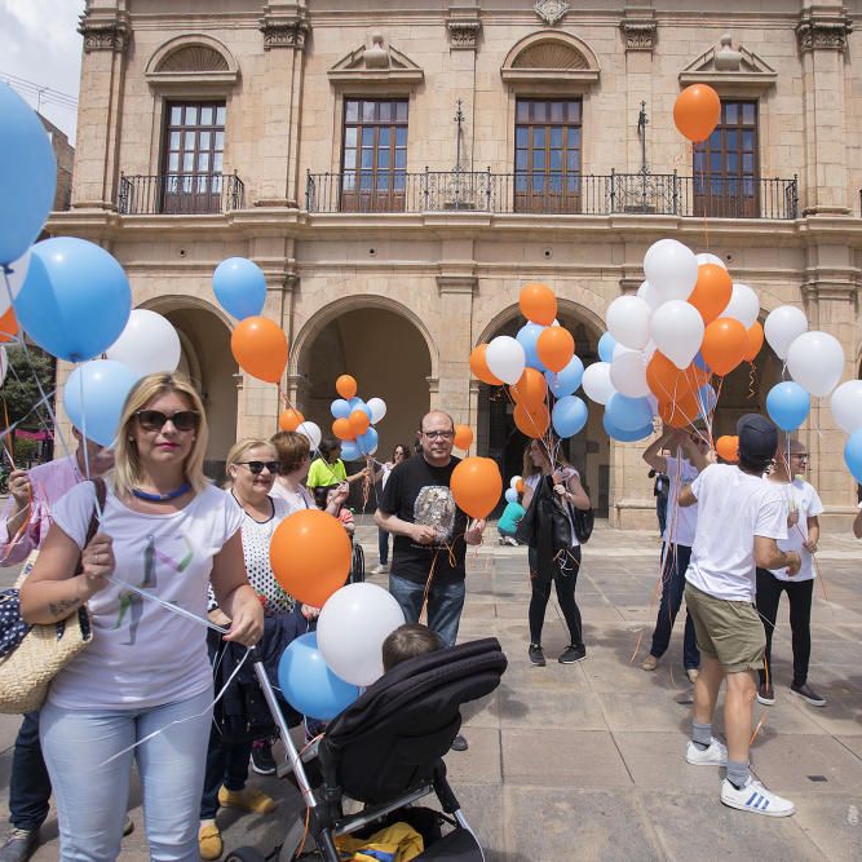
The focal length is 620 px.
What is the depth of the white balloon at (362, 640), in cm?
204.1
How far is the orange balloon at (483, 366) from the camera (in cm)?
541.0
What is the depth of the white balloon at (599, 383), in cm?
539.1
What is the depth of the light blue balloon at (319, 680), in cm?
215.2
